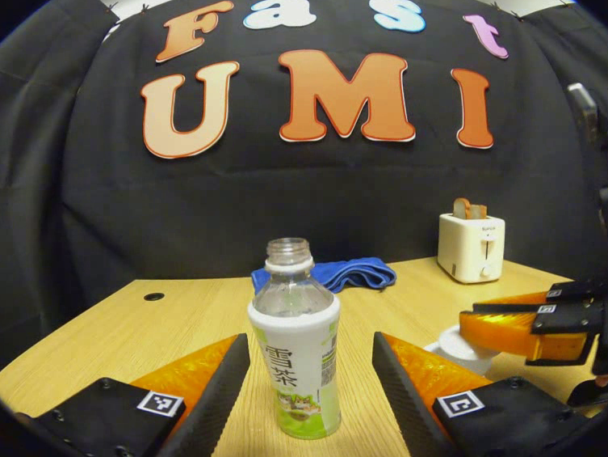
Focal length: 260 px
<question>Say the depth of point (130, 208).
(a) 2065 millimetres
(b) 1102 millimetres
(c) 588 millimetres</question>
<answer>(c) 588 millimetres</answer>
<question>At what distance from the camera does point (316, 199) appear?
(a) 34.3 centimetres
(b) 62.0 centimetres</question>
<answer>(b) 62.0 centimetres</answer>
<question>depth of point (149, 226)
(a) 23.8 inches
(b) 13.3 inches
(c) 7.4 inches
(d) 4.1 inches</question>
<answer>(a) 23.8 inches</answer>
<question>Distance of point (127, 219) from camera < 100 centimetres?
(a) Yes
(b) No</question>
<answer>(a) Yes</answer>
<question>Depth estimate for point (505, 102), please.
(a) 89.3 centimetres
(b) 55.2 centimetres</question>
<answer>(b) 55.2 centimetres</answer>
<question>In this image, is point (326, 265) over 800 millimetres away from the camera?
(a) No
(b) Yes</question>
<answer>(a) No</answer>
